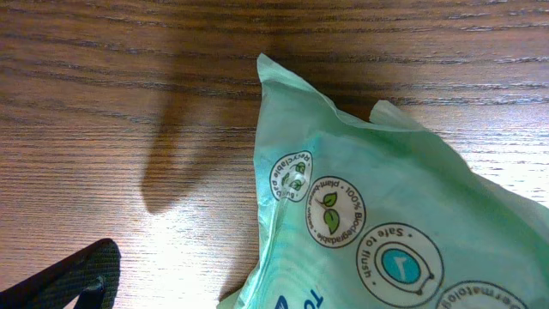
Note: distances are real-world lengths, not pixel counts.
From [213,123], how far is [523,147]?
0.095m

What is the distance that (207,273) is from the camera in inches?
4.81

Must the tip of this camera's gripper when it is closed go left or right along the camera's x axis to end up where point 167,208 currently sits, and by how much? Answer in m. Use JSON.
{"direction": "left", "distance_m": 0.040}

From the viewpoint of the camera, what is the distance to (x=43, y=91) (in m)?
0.089

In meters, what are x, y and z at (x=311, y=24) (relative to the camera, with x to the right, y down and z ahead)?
(0.010, -0.035, 0.073)

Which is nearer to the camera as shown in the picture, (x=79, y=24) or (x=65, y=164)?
(x=79, y=24)

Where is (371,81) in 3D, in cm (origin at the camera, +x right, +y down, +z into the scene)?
(2.7, -2.1, 7.9)

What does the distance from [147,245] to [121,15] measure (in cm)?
8.8

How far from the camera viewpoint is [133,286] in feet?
0.430

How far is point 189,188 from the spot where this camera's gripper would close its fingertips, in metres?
0.038

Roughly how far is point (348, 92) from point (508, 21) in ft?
0.137

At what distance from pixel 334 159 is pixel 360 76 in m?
0.025

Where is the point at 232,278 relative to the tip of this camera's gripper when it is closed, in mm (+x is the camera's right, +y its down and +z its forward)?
(-18, 21, 27)

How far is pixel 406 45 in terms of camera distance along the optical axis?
0.074 meters

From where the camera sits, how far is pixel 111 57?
8.2cm

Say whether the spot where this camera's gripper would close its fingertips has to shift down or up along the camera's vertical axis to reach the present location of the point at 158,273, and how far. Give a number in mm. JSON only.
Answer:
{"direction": "down", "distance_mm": 20}

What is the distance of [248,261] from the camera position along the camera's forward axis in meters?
0.116

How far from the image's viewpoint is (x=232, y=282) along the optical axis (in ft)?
0.405

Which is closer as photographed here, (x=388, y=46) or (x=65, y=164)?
(x=388, y=46)

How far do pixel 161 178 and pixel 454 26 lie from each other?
0.331ft

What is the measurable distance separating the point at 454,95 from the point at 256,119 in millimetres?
58

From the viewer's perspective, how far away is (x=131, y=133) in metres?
0.093

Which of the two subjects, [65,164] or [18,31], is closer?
[18,31]

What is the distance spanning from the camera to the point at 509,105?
78 millimetres

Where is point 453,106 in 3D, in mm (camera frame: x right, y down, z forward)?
(52, -14, 80)
